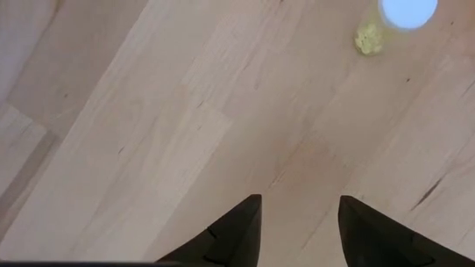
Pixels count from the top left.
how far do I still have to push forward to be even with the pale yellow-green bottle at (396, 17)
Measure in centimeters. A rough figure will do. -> 5 cm
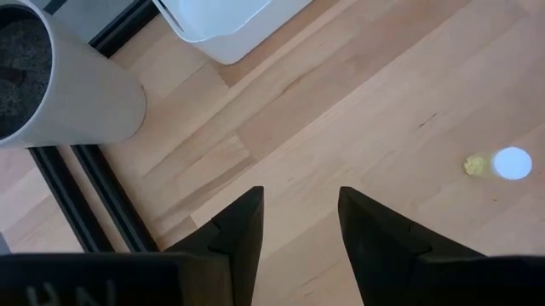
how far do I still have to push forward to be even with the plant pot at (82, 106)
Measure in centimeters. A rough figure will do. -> 16 cm
